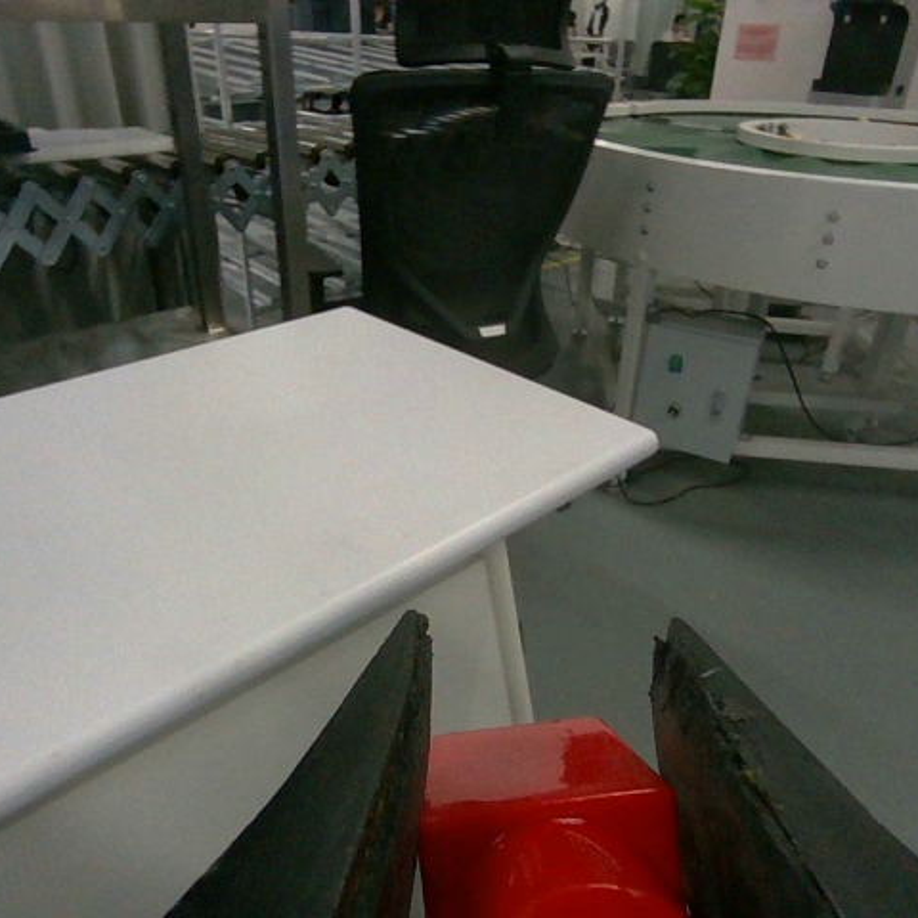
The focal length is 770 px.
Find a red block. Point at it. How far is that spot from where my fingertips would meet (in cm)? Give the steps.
Where the fingertips would meet: pixel (529, 651), depth ≈ 10.1 cm
Red block: pixel (547, 819), depth ≈ 8.3 cm
Forward = object depth − fingertip depth = 8.3 − 10.1 = -1.8 cm
Right of the fingertips ≈ 0.0 cm
Down from the fingertips ≈ 1.4 cm
Straight-line distance = √(forward² + right² + down²) = √((-1.8)² + 0.0² + 1.4²) = 2.3 cm
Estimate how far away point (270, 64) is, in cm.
114.7
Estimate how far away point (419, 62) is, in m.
1.25
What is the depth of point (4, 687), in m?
0.44
